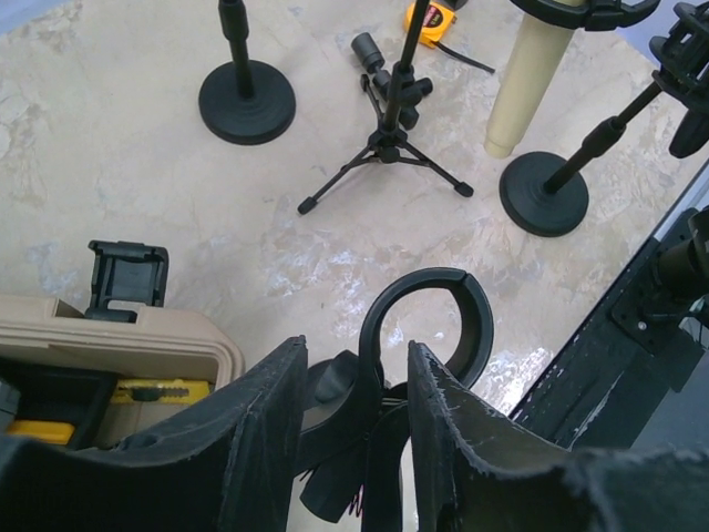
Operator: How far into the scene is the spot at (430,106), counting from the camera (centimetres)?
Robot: 59.4 centimetres
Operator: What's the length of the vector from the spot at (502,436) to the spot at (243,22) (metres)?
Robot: 0.472 metres
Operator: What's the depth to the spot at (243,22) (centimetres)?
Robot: 45.1 centimetres
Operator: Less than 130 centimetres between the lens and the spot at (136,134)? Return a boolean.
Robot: true
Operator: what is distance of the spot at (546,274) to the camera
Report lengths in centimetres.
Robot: 53.8 centimetres
